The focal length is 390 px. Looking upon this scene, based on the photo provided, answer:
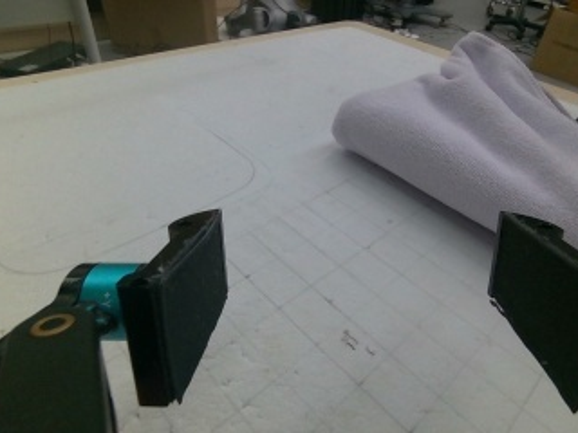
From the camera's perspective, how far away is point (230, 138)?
0.290 m

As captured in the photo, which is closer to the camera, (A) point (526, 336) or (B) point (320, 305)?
(A) point (526, 336)

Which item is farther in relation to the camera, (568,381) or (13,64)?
(13,64)

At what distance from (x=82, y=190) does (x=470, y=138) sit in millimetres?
228

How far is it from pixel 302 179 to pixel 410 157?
0.226 feet

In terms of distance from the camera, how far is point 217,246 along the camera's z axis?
9.6cm

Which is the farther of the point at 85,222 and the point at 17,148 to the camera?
the point at 17,148

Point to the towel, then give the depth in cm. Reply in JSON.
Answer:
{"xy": [513, 143], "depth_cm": 20.9}

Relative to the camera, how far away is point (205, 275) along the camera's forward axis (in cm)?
8.8

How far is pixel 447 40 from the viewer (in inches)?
106.59

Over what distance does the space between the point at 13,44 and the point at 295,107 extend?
88.67 inches

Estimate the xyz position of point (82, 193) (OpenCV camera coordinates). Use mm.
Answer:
(-117, -13, 232)

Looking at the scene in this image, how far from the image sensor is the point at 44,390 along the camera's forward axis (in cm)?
4.9

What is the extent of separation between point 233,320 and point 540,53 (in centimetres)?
294.2

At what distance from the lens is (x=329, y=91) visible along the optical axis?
36.6 cm

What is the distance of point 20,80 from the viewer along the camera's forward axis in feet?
1.166

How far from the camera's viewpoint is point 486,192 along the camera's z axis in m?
0.204

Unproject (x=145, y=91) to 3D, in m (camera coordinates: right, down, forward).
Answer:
(-0.121, -0.107, 0.343)
